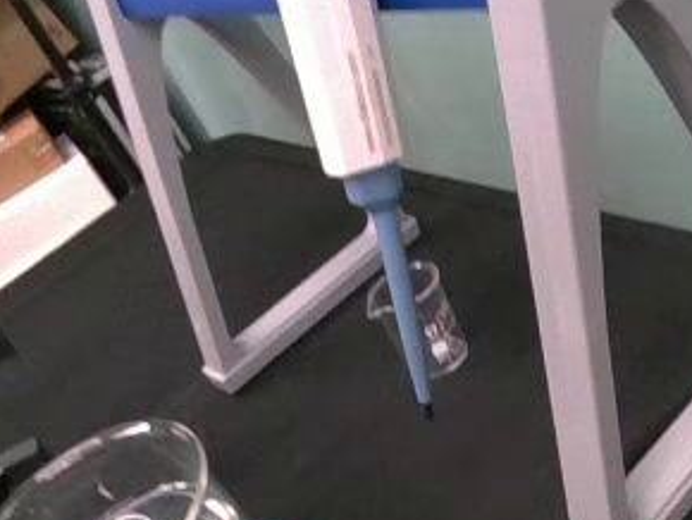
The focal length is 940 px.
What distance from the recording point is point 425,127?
3.964ft

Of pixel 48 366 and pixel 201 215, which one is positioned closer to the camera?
pixel 48 366

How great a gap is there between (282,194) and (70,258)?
0.681 feet

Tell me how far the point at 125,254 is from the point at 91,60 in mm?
1190

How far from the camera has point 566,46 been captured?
0.867 ft

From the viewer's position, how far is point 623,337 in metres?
0.45

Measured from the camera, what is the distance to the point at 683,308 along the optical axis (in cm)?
45.0

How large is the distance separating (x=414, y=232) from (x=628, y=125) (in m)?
0.39

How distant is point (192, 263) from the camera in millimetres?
524

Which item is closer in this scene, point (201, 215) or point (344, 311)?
point (344, 311)

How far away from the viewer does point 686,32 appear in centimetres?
29.6

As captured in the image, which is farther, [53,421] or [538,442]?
[53,421]

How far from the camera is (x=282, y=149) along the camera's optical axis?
0.83m

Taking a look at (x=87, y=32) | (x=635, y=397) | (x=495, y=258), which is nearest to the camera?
(x=635, y=397)

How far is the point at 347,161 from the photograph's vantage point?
0.32 m

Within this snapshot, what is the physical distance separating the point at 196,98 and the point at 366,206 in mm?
1492

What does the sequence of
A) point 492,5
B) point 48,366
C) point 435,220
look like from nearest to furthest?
point 492,5
point 435,220
point 48,366

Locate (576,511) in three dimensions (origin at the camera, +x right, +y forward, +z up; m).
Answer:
(0.085, 0.334, -0.093)

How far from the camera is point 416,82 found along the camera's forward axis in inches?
45.57

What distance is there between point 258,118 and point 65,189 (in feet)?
1.42

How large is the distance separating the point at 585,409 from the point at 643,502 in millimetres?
67

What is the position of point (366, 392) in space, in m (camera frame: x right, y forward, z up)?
(0.011, 0.503, -0.072)

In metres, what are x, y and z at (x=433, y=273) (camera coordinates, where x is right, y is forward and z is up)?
(0.045, 0.481, -0.007)
